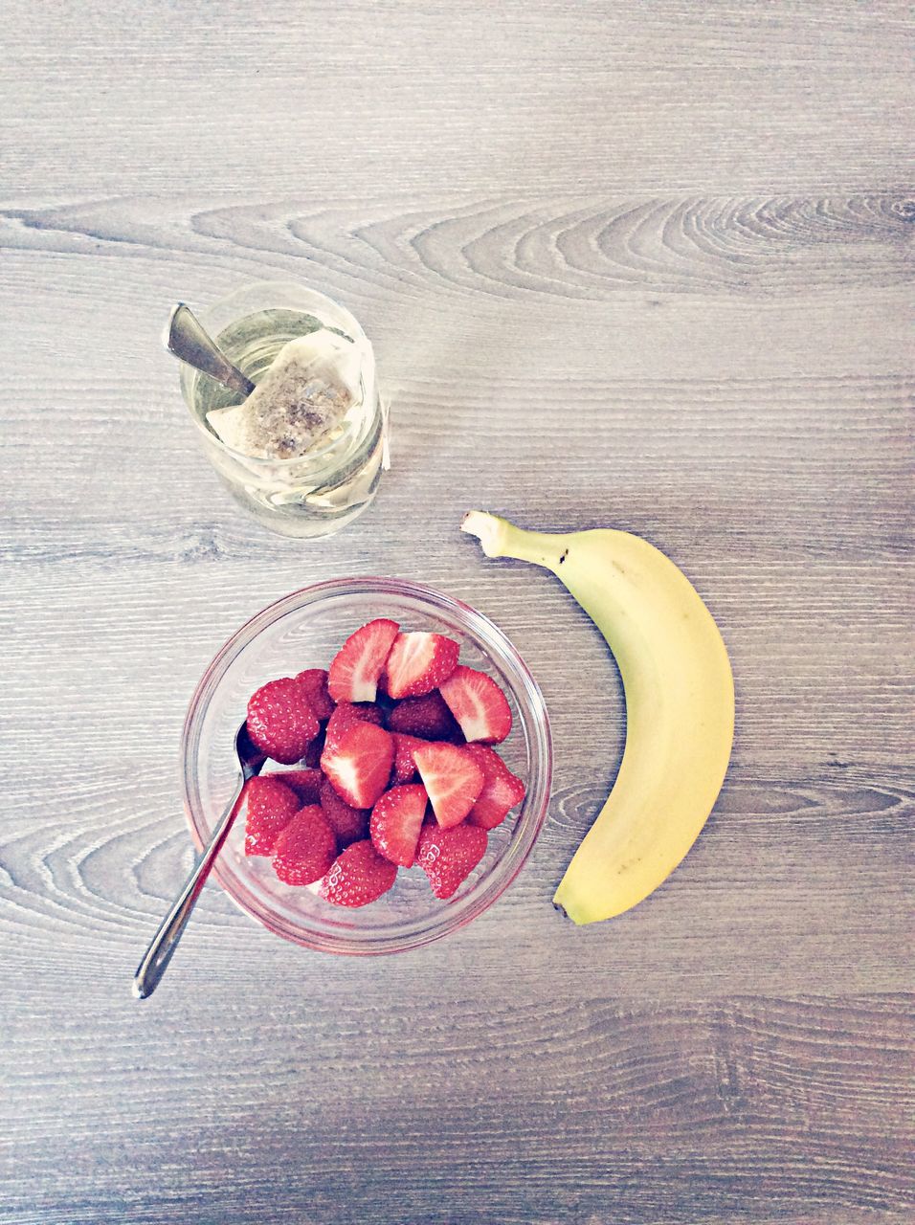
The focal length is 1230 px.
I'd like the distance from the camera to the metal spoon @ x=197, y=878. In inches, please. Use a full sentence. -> The camera sees the metal spoon @ x=197, y=878 at a depth of 18.0 inches.
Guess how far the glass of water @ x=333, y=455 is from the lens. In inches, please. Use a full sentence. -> Seen from the camera, the glass of water @ x=333, y=455 lies at a depth of 18.5 inches.
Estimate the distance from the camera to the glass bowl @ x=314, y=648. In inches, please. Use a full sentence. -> The glass bowl @ x=314, y=648 lies at roughly 20.8 inches from the camera.
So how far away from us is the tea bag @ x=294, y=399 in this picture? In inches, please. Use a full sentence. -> The photo places the tea bag @ x=294, y=399 at a depth of 19.0 inches.
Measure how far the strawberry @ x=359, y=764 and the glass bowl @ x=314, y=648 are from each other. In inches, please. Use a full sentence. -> A string stretched from the strawberry @ x=359, y=764 to the glass bowl @ x=314, y=648 would measure 2.9 inches.
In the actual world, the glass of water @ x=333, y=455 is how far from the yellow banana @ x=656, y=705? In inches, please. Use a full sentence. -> The Euclidean distance from the glass of water @ x=333, y=455 to the yellow banana @ x=656, y=705 measures 6.7 inches.
